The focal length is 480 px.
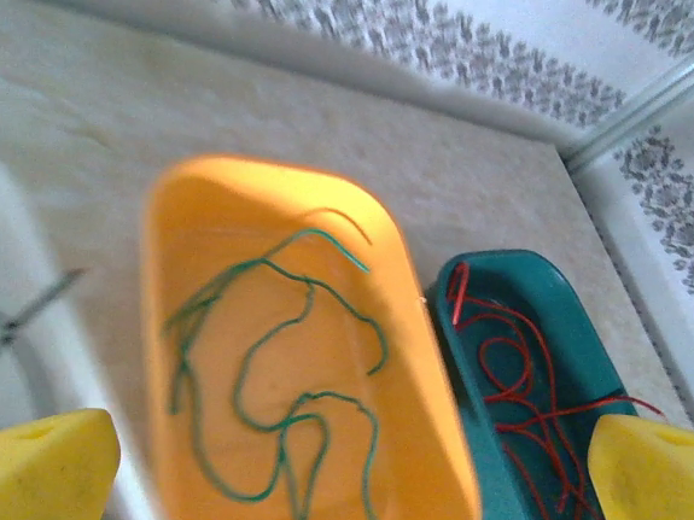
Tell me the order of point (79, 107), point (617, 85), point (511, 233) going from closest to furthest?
point (79, 107) → point (511, 233) → point (617, 85)

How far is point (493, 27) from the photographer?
48.0cm

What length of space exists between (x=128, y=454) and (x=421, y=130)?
43.4cm

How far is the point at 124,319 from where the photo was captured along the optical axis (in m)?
0.27

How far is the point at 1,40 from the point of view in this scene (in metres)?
0.31

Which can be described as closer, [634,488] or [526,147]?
[634,488]

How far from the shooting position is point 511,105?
0.60 m

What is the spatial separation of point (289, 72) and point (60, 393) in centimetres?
33.5

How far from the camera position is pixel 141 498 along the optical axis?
171 mm

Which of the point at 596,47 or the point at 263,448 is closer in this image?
the point at 263,448

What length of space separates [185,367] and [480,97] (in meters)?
0.47

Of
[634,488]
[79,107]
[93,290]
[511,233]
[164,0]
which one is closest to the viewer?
[634,488]

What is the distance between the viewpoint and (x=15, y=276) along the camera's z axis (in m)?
0.22

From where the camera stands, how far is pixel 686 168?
0.61 metres

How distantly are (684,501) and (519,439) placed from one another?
33.5 centimetres

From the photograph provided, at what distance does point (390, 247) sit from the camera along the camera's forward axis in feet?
1.05

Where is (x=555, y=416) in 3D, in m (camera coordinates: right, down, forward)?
(0.178, 0.133, 0.399)

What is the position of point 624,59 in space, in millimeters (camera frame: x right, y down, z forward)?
(337, -243, 570)

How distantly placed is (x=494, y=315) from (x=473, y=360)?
0.05m

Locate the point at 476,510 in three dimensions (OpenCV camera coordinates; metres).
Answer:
(0.068, 0.132, 0.245)

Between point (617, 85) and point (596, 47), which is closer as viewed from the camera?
point (596, 47)

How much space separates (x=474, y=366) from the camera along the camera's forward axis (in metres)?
0.39

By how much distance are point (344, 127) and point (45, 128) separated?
0.805 feet
